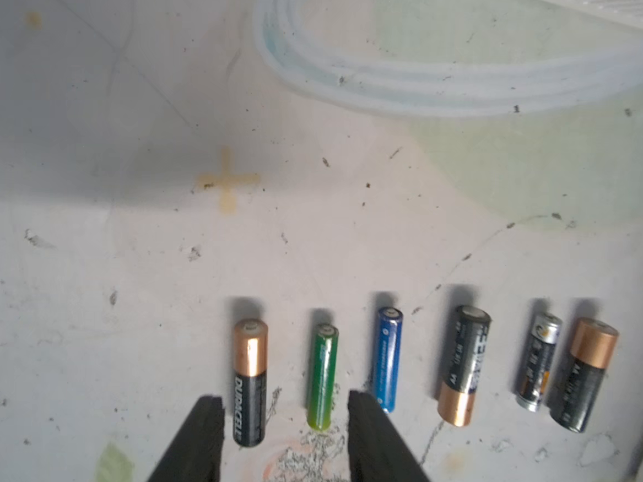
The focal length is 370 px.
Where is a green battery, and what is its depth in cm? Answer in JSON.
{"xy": [323, 353], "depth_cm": 15.3}
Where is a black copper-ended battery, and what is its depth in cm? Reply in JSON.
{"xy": [250, 330], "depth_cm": 14.8}
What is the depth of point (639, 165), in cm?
15.9
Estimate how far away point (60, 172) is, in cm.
13.6
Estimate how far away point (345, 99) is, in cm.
14.1
